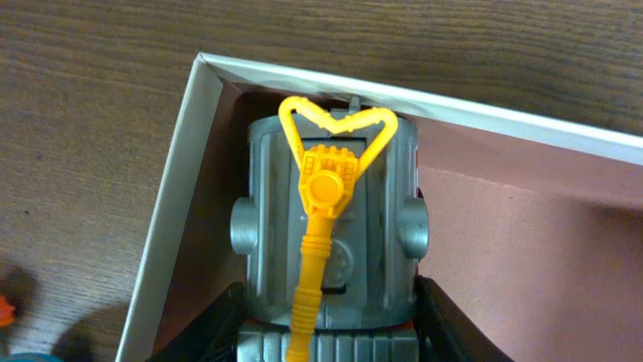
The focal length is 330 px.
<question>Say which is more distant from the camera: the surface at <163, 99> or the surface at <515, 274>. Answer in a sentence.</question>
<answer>That's the surface at <163, 99>.</answer>
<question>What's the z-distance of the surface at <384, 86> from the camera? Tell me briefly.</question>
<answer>Roughly 7.0 cm from the viewpoint.</answer>
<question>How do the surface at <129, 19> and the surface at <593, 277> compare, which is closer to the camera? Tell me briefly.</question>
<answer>Looks like the surface at <593, 277>.</answer>
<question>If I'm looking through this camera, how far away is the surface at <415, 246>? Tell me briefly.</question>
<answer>Maybe 7.3 cm.</answer>
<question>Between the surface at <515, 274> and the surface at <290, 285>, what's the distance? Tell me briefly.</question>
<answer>Around 12.3 cm.</answer>
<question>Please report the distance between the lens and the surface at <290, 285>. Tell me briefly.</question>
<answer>Close to 7.1 cm.</answer>
